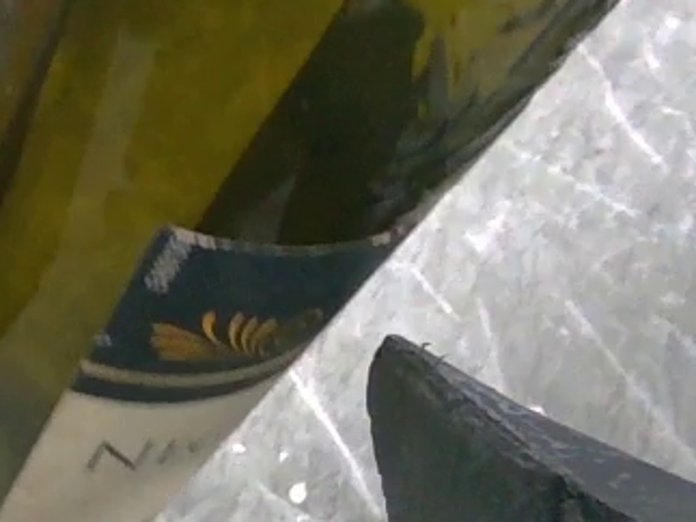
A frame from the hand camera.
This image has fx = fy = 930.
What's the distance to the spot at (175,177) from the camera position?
The spot at (175,177) sits about 87 millimetres away.
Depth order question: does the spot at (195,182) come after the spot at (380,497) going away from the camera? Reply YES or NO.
NO
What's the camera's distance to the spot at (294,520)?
It's 371 millimetres away.
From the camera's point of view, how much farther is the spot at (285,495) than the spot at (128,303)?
Around 277 millimetres deeper.
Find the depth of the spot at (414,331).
The depth is 419 millimetres.
